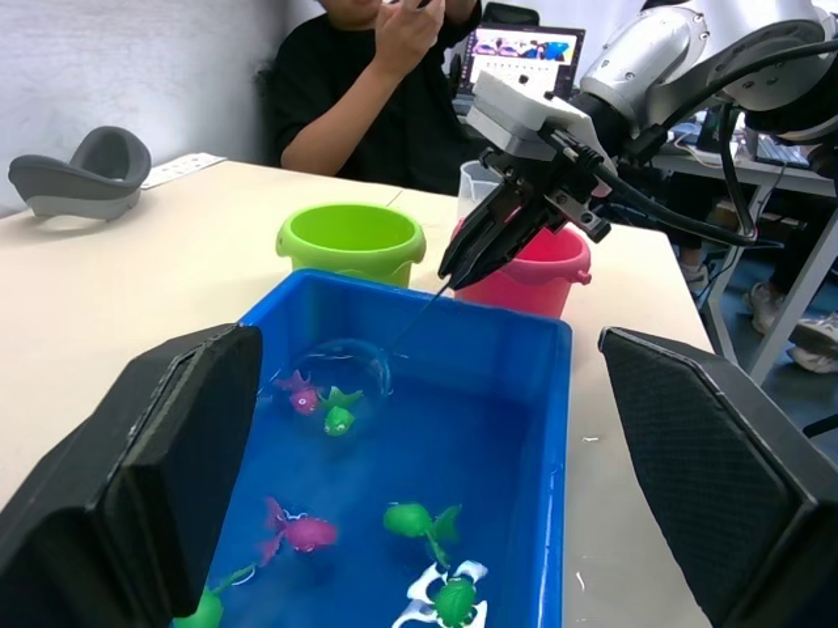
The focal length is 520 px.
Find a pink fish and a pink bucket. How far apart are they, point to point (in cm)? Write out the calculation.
Pink fish: pixel (307, 533), depth ≈ 24.1 cm
Pink bucket: pixel (533, 284), depth ≈ 38.2 cm
Offset in the image plane ≈ 18.6 cm
Depth offset = 38.2 - 24.1 = 14.1 cm
Distance = √(offset in the image plane² + depth offset²) = √(18.6² + 14.1²) = 23.3 cm
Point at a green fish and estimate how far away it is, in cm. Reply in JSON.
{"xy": [338, 419], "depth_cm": 31.1}
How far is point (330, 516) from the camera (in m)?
0.265
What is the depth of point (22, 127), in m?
0.605
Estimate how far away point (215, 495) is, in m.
0.073
